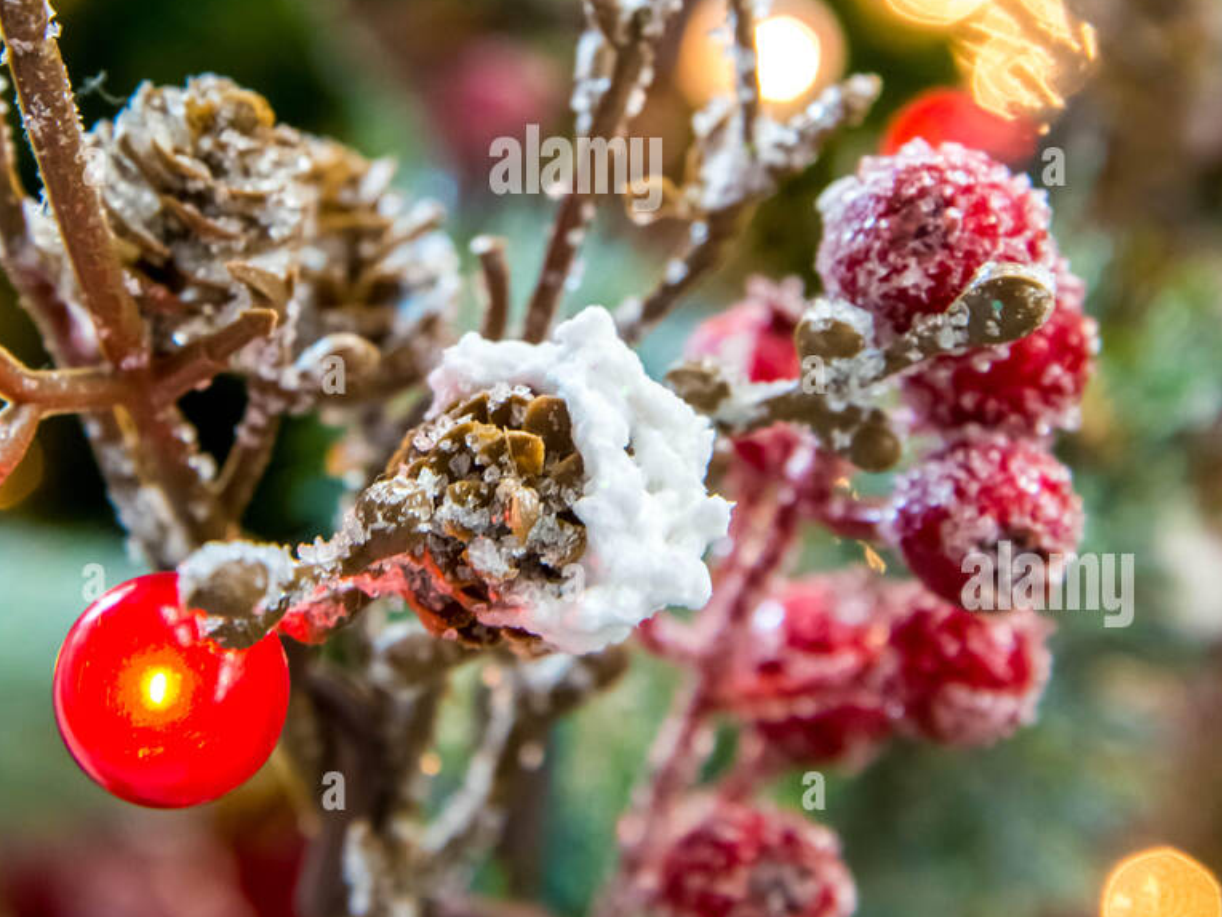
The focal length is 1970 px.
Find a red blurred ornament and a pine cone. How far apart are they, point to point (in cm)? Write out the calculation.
Red blurred ornament: pixel (165, 698), depth: about 13.8 cm
Pine cone: pixel (269, 236), depth: about 15.1 cm
Gap across the image: about 3.3 cm
Depth gap = 15.1 - 13.8 = 1.3 cm
Distance = sqrt(gap across the image^2 + depth gap^2) = sqrt(3.3^2 + 1.3^2) = 3.5 cm
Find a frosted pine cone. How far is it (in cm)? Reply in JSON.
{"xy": [544, 493], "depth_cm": 12.7}
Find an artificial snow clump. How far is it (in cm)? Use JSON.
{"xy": [613, 484], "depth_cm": 12.5}
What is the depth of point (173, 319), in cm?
15.1
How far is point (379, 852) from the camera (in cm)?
18.3
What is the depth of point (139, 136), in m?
0.15
